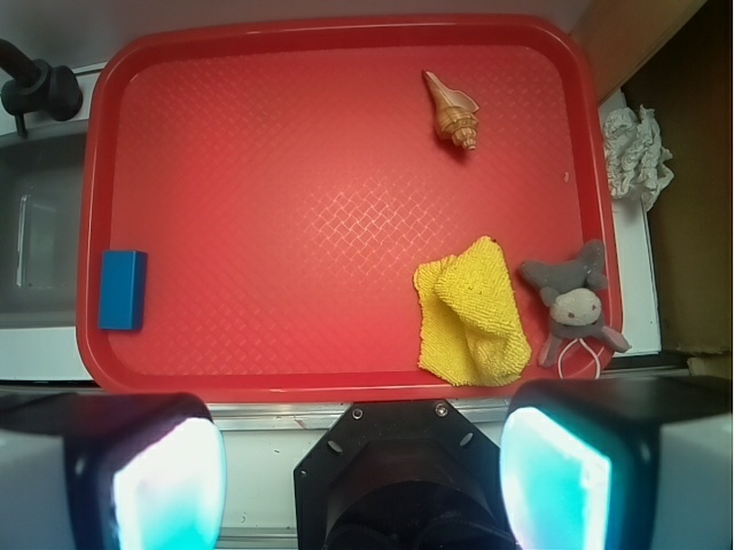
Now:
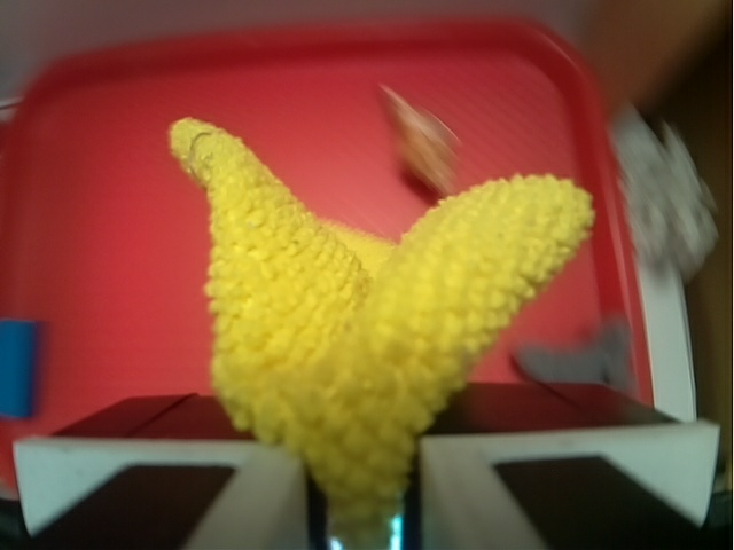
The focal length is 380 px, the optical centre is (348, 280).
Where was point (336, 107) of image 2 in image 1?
[382, 82]
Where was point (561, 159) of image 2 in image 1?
[558, 126]
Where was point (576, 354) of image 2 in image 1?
[564, 268]
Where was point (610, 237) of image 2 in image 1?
[592, 185]
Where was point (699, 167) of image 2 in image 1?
[662, 132]
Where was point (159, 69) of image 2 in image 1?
[236, 48]
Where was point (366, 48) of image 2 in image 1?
[405, 35]
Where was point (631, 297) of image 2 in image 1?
[607, 229]
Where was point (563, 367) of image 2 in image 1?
[555, 277]
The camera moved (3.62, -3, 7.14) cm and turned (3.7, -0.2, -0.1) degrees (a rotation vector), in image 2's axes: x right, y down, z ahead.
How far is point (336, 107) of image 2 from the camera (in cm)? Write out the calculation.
Match in image 1: (382, 82)
Lens distortion: small
Without the rotation = (382, 82) rotated by (-3.7, 0.2, 0.1) degrees = (383, 112)
Shift in x = 383 - 336 = 47 px
Pixels from centre = 383 - 348 = 35 px
Depth = (focal length × move right - pixels from centre × move ahead) / shift = (380 × 3.62 - 35 × 7.14) / 47 = (1375.6 - 249.9) / 47 = 1125.7 / 47 = 24.0 cm
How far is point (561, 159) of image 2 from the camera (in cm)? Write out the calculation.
Match in image 1: (558, 126)
Lens distortion: too large to triangulate
Estimated depth ≈ 23.1 cm
